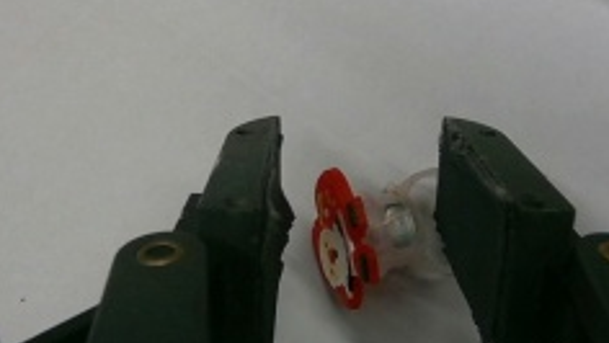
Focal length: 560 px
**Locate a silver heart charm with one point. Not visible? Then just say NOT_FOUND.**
NOT_FOUND

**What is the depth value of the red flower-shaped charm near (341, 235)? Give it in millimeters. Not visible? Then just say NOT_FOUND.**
84 mm

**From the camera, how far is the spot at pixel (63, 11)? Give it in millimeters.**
158 mm

